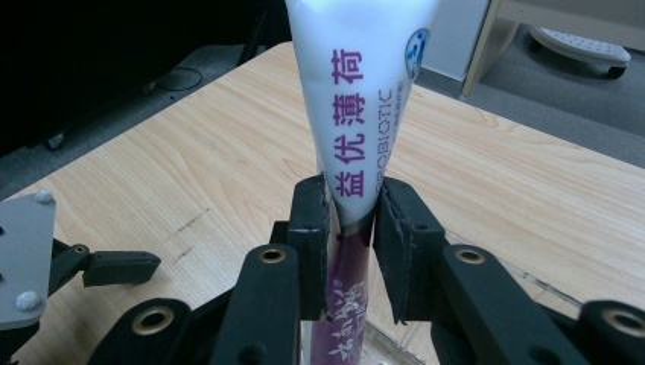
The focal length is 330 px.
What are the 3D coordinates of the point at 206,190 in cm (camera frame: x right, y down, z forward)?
(-10.0, 0.8, 28.6)

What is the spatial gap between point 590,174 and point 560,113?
1230mm

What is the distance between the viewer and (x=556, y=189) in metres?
0.277

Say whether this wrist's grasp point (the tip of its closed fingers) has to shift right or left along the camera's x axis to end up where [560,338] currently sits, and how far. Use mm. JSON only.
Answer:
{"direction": "right", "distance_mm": 27}

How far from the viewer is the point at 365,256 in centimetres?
9.6

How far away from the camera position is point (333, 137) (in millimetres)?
81

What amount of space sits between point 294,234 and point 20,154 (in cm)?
165.5

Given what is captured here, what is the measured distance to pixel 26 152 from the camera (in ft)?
4.148

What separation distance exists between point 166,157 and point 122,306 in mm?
142

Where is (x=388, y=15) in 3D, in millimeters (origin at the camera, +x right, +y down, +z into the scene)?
(14, -34, 68)

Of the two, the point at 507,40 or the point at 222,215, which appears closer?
the point at 222,215

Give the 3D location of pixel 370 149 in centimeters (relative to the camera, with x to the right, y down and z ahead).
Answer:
(1.2, -0.8, 8.2)

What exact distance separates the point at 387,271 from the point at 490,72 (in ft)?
5.414

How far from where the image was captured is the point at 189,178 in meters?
0.296

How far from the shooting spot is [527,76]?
1437mm

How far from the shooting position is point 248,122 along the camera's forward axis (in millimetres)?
345

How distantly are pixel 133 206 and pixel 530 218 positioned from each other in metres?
0.325

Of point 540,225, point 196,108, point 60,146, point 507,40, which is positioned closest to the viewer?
point 540,225

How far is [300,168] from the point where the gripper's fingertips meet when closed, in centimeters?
19.1

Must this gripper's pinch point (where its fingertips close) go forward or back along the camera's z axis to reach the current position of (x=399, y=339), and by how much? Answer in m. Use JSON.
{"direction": "forward", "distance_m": 0.082}

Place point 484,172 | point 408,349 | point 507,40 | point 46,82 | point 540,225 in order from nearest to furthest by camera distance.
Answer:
point 408,349
point 540,225
point 484,172
point 46,82
point 507,40

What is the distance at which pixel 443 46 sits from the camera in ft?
4.239

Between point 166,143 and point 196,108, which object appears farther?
point 196,108

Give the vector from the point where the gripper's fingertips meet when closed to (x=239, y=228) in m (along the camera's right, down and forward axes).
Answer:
(-0.074, 0.030, 0.148)

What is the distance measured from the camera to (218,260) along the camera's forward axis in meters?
0.244

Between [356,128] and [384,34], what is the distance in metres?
0.021

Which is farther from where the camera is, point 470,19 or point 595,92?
point 595,92
